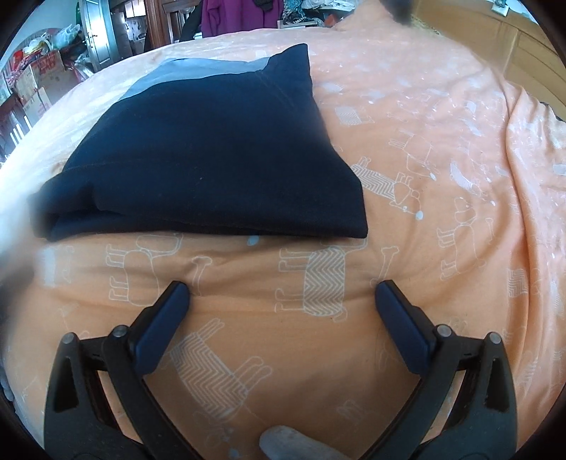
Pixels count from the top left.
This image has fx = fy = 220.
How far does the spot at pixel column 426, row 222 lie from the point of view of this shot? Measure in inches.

4.7 inches

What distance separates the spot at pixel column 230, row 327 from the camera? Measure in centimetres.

9.9 centimetres

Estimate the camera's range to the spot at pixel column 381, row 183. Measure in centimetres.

13.5 centimetres

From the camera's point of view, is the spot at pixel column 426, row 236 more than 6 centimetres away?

yes

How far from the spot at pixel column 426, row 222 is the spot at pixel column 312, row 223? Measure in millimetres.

79 millimetres

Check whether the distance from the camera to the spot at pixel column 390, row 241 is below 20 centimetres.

yes

